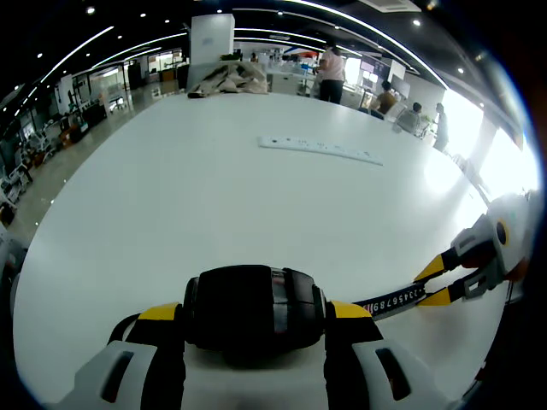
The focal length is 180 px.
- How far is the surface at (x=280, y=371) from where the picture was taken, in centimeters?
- Around 10.7 centimeters.
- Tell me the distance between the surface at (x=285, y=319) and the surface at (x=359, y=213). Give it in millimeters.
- Around 215 millimeters.
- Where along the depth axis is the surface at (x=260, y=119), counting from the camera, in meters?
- Around 0.429 meters.
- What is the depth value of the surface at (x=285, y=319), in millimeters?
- Around 65 millimeters.
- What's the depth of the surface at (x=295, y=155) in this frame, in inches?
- Around 12.3 inches.
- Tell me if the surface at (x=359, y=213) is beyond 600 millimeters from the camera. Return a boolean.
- False
